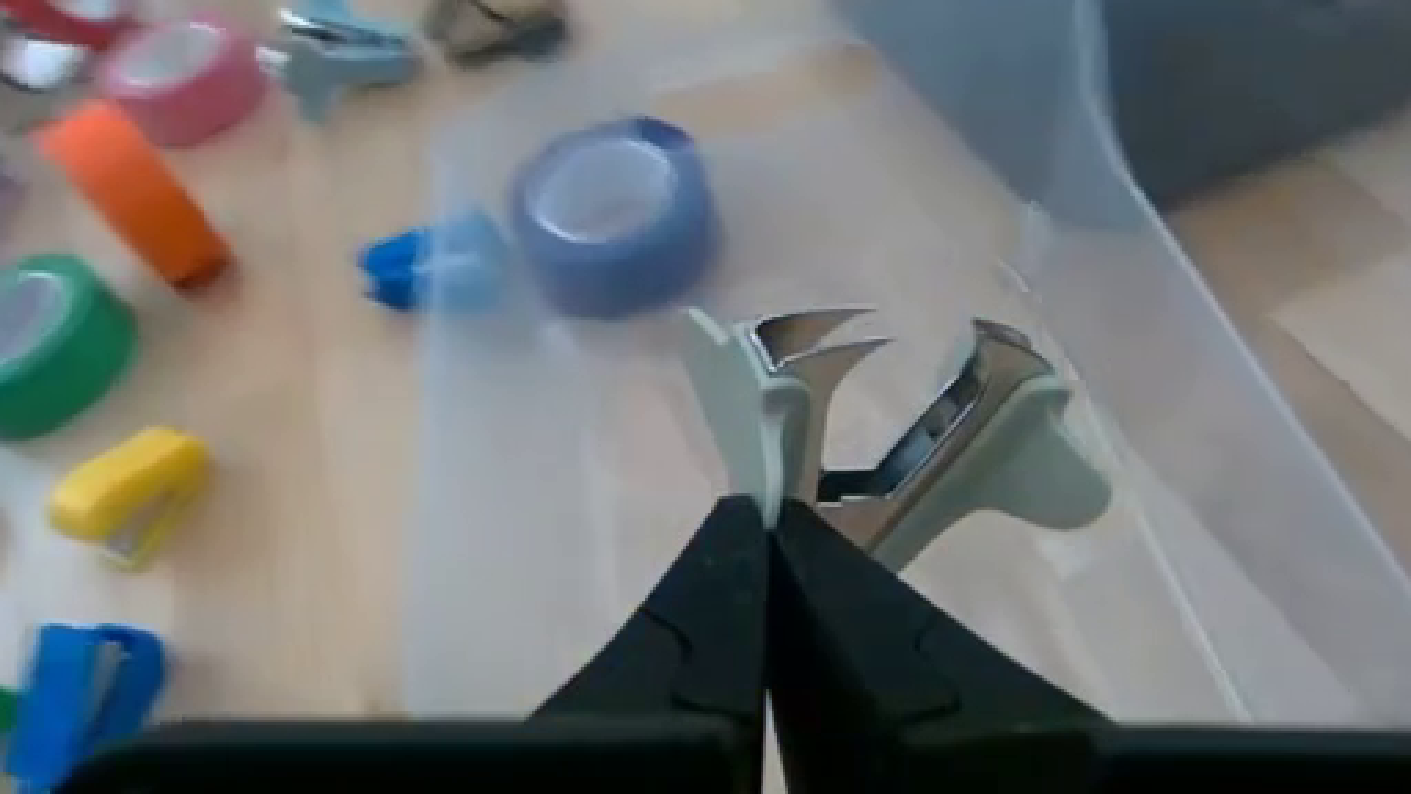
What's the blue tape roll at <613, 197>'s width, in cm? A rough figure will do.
The physical width of the blue tape roll at <613, 197> comes out to 6 cm.
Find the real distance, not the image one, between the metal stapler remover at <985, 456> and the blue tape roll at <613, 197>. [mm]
The real-world distance between the metal stapler remover at <985, 456> and the blue tape roll at <613, 197> is approximately 161 mm.
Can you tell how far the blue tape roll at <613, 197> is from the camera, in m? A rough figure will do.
Along the camera's viewing axis, the blue tape roll at <613, 197> is 0.26 m out.
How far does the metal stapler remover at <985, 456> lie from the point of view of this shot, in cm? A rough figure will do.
The distance from the camera to the metal stapler remover at <985, 456> is 13 cm.
